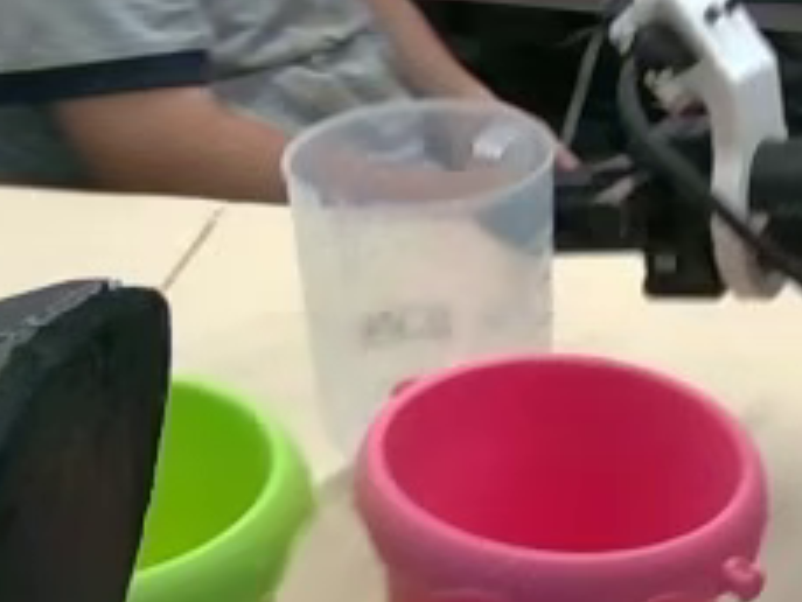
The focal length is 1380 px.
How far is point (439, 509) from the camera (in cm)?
39.6
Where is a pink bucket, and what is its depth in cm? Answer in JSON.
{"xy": [604, 572], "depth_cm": 32.8}
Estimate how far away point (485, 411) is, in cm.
40.0
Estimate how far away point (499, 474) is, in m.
0.41
